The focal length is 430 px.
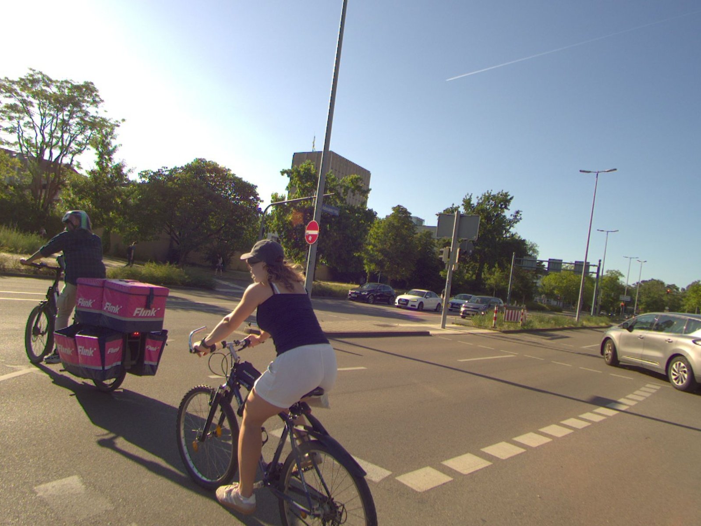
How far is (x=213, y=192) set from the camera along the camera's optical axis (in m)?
28.6

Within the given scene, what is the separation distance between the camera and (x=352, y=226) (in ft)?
133

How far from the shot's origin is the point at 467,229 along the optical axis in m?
17.5

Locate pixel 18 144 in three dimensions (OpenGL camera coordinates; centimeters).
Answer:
(-3428, 1173, -4372)

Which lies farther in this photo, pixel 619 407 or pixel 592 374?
pixel 592 374

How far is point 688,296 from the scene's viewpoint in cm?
7931

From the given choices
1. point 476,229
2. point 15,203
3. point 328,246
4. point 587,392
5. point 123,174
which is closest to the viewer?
point 587,392

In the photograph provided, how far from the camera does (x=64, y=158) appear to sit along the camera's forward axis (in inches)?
1818

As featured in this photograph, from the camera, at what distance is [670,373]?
10.0 m

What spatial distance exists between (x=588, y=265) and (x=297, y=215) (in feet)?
132

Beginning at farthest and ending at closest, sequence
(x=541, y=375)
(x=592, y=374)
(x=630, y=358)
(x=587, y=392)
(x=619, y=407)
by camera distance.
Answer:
1. (x=630, y=358)
2. (x=592, y=374)
3. (x=541, y=375)
4. (x=587, y=392)
5. (x=619, y=407)

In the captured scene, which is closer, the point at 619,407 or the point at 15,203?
the point at 619,407

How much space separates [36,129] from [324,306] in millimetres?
53867

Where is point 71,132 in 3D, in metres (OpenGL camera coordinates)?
(-27.79, 12.54, -42.38)

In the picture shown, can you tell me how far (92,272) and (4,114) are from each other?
5001cm

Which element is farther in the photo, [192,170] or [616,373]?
[192,170]

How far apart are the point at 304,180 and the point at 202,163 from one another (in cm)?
1233

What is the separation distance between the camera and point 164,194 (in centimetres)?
3028

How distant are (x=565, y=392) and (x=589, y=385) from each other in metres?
1.50

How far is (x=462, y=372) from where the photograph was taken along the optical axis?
8493 mm

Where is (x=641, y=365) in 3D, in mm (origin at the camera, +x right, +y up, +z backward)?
(7322, -2481, -11099)

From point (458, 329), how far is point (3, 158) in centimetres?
4852

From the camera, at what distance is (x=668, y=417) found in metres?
6.95
